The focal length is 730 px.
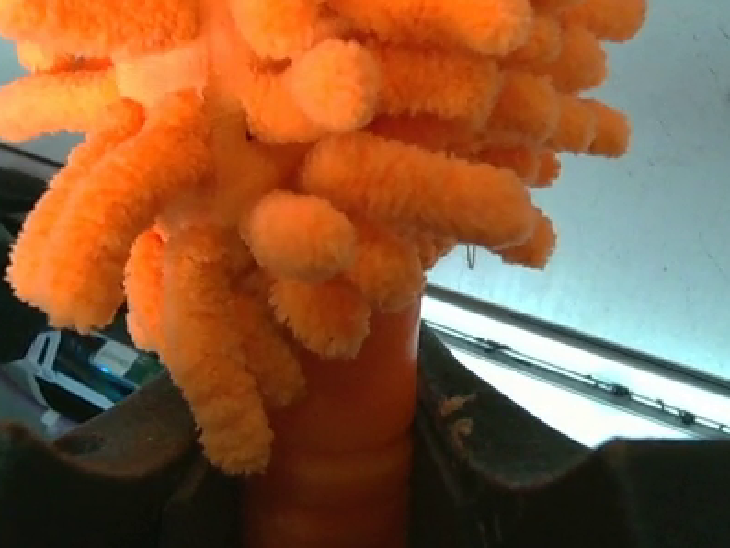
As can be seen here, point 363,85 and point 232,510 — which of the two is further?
point 232,510

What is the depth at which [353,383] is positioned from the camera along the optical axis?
0.093 meters

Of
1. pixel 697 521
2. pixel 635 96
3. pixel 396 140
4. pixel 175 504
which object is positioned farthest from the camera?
pixel 635 96

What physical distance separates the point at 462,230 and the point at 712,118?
0.761 ft

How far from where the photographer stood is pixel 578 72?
96 mm

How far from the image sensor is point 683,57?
274mm

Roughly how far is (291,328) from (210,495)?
20 millimetres

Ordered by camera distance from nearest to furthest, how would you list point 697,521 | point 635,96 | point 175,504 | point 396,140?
point 697,521
point 175,504
point 396,140
point 635,96

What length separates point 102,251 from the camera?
7.2cm

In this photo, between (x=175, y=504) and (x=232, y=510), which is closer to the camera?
(x=175, y=504)

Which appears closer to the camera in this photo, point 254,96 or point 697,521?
point 697,521

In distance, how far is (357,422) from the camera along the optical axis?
0.094 m

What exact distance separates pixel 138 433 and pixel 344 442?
0.085 ft

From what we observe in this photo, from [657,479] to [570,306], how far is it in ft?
0.913

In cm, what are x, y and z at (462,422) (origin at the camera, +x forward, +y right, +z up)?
(8.9, 1.2, -1.8)

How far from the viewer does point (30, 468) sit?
0.129 ft

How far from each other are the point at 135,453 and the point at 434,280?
260 mm

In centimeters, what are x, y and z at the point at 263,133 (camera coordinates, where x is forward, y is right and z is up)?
(7.6, -1.1, 1.5)

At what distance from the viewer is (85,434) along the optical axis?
3.21 inches

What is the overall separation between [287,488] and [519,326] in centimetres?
23.1

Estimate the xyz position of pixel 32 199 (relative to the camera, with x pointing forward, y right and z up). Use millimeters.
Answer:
(417, -195, 44)

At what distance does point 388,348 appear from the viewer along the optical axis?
94 millimetres

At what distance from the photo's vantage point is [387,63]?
0.077m
